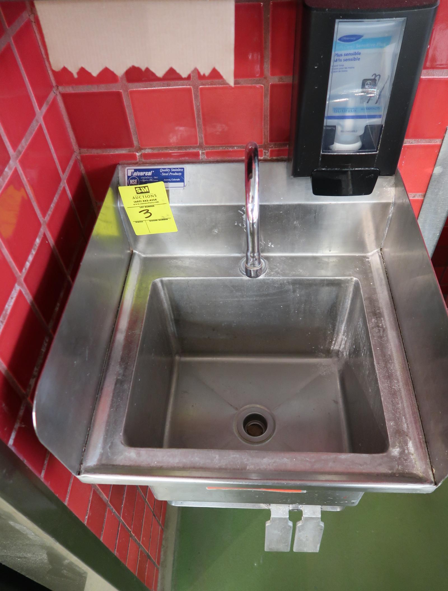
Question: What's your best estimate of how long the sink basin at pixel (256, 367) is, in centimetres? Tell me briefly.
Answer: I'd say 37.9cm.

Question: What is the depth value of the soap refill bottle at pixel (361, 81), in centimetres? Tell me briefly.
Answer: Around 71.3cm.

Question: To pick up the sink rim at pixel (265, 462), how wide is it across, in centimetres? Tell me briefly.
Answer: About 37.9cm, judging by the image.

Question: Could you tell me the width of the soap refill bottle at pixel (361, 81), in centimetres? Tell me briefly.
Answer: 7.4cm wide.

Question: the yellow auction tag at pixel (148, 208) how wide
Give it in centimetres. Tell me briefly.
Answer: 6.9cm, roughly.

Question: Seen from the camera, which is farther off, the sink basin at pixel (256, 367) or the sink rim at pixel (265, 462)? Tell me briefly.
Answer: The sink basin lies farther out.

